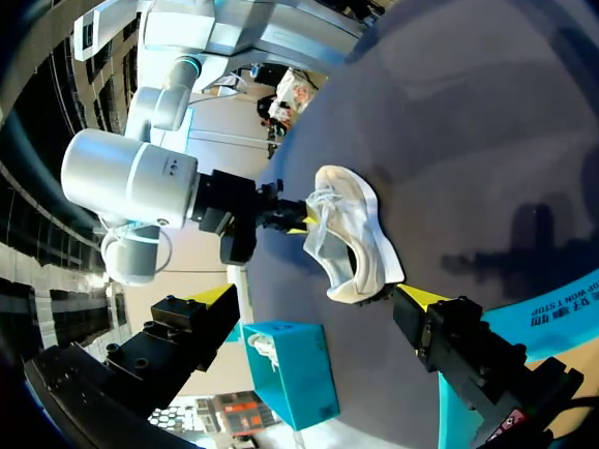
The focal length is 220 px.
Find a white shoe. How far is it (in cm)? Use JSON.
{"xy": [342, 201], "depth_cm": 38.0}
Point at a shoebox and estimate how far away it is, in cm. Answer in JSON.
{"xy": [299, 391], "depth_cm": 39.1}
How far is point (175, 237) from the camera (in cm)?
193.8
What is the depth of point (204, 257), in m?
2.07
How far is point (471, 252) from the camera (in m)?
0.24
